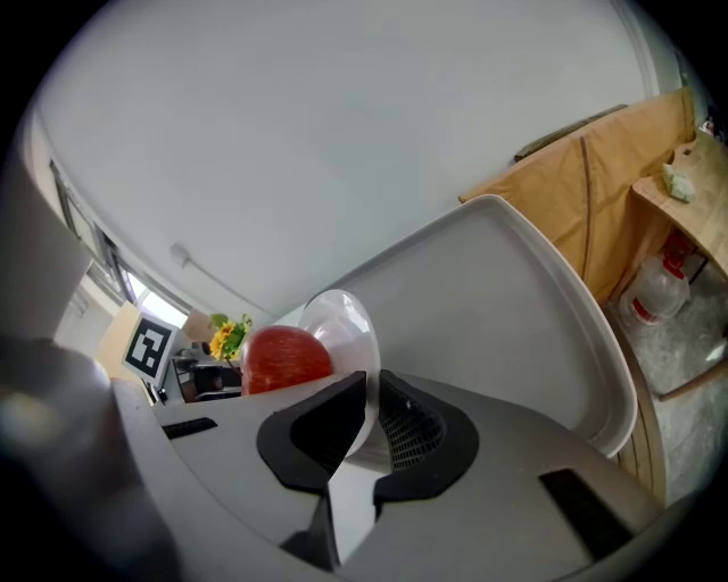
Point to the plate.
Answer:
[346,322]

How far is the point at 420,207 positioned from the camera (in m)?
0.397

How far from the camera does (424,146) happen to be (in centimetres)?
29.2

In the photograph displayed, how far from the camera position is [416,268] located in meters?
0.222

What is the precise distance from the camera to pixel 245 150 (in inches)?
11.08

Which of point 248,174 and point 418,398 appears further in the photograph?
point 248,174

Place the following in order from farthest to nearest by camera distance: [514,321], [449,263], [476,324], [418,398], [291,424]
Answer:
[449,263]
[476,324]
[514,321]
[418,398]
[291,424]

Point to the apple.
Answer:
(286, 356)

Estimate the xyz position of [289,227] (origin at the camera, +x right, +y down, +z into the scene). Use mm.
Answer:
(-226, -175, 441)

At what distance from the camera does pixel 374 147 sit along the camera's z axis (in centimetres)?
30.0

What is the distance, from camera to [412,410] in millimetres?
72

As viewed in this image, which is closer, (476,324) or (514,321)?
(514,321)

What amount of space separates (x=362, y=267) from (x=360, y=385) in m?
0.216

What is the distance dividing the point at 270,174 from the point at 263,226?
156 millimetres

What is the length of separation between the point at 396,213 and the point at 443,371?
0.382 meters

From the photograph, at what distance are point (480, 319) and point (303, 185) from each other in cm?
44.0

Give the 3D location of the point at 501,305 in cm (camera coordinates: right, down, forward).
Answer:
(11.7, 1.3, 13.1)

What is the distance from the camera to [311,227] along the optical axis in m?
0.444

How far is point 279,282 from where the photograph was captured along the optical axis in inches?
23.62
